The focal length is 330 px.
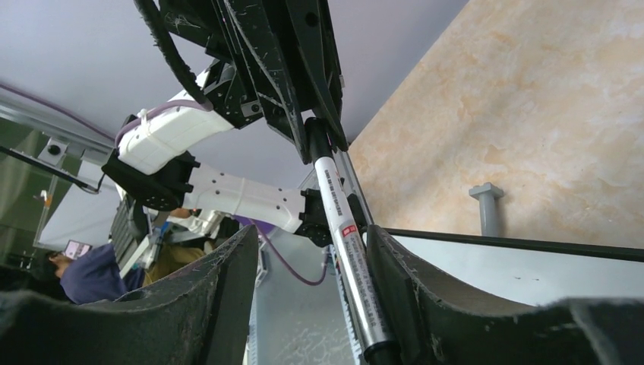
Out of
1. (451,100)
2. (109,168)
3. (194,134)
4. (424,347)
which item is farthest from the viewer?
(451,100)

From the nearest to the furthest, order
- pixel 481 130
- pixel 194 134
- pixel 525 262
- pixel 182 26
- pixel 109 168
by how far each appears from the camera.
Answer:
1. pixel 525 262
2. pixel 182 26
3. pixel 194 134
4. pixel 109 168
5. pixel 481 130

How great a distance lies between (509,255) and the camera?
230 millimetres

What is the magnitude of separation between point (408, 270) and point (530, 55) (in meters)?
0.534

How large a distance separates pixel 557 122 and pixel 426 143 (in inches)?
8.52

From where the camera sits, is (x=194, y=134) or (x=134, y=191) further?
(x=134, y=191)

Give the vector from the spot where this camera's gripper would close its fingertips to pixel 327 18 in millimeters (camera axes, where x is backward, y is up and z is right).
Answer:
(-52, 122, 7)

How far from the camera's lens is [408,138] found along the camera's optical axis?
0.647 metres

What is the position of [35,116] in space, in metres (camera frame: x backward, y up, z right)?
(-0.672, 0.141, -0.595)

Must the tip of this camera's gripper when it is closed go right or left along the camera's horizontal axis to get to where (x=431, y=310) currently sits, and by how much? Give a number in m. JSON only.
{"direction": "right", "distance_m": 0.026}

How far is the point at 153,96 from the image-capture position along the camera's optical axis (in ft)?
2.296

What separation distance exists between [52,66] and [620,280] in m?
0.866

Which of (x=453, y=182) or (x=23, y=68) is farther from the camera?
(x=23, y=68)

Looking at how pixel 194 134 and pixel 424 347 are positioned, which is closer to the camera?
pixel 424 347

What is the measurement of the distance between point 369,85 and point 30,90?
28.21 inches

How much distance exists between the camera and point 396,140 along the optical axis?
2.229 ft

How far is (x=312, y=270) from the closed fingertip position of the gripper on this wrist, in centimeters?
63.3

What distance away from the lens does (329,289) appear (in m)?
0.681

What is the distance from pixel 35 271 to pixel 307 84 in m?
3.697

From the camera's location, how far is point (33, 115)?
67.0 cm

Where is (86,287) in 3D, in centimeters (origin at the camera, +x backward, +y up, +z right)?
(-239.0, -75.8, -174.0)

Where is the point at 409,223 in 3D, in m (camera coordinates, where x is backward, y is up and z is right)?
(-0.565, -0.067, 0.150)

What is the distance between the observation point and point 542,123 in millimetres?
431

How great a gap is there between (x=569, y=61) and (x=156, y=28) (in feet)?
1.630

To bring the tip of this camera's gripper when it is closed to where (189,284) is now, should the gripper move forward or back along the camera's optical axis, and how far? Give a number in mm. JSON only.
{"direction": "back", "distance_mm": 74}

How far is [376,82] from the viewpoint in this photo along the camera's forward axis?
0.791 meters

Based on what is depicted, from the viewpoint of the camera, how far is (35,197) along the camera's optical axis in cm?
300.7
